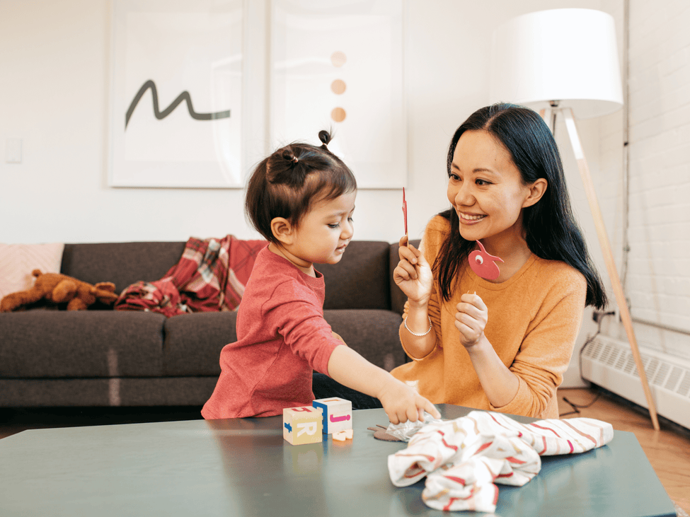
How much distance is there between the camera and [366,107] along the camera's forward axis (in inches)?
124

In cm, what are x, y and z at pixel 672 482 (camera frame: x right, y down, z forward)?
(104, 71, 170)

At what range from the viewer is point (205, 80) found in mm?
3114

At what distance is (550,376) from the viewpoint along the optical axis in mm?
1025

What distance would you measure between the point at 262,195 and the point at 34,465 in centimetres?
58

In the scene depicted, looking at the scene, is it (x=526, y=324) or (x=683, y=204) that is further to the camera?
(x=683, y=204)

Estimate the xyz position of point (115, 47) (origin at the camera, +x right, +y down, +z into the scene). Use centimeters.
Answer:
(-131, -121, 308)

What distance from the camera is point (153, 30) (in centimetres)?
309

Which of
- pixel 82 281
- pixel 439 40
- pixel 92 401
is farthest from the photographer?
pixel 439 40

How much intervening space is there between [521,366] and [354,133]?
233 cm

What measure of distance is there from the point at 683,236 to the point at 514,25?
3.78 ft

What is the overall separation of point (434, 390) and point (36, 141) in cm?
291

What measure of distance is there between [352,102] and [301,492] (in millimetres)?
2833

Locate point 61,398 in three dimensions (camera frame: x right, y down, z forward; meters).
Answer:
(-1.14, 0.56, 2.17)

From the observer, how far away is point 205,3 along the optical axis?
311 centimetres

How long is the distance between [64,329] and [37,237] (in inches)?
47.6

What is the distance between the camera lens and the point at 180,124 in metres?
3.11

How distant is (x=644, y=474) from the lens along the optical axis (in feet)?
2.05

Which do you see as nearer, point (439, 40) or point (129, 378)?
point (129, 378)

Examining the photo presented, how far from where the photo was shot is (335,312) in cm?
232

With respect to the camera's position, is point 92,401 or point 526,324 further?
point 92,401

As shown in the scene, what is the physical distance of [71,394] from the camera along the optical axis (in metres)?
2.17

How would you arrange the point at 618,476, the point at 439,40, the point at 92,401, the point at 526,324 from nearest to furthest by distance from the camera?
the point at 618,476
the point at 526,324
the point at 92,401
the point at 439,40
